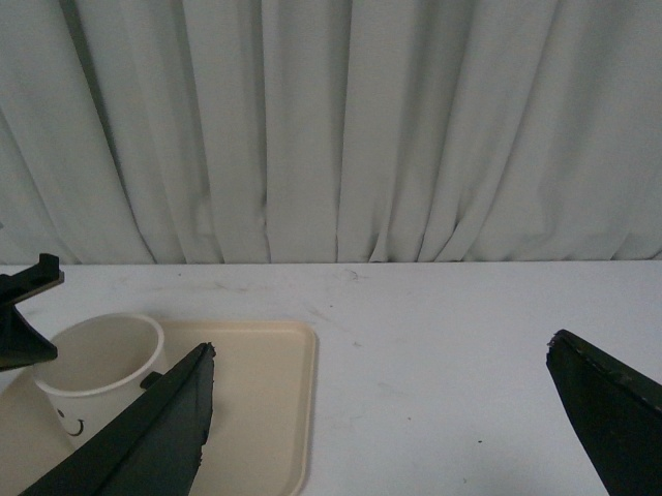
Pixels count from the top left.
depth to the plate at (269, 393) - 42cm.
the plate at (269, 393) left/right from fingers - Left: 7cm.
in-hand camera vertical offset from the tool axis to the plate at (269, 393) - Down: 26cm.
